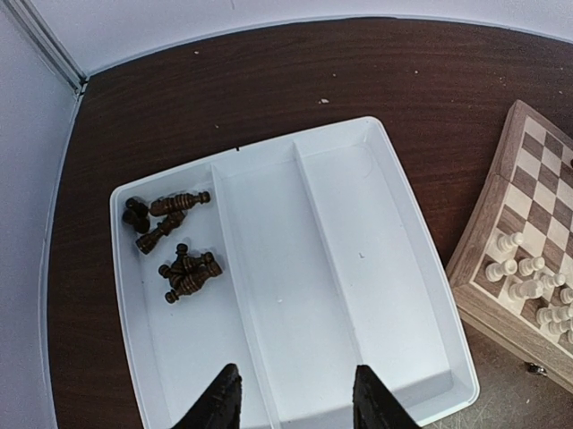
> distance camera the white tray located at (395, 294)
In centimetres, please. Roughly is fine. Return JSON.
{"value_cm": 25}
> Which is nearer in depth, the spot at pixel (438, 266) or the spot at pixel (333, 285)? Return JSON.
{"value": "spot at pixel (438, 266)"}
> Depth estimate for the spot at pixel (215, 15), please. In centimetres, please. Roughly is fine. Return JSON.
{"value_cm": 38}
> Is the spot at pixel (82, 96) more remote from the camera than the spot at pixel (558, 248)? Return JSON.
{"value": true}
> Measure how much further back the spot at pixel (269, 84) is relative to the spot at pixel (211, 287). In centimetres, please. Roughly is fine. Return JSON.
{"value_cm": 8}
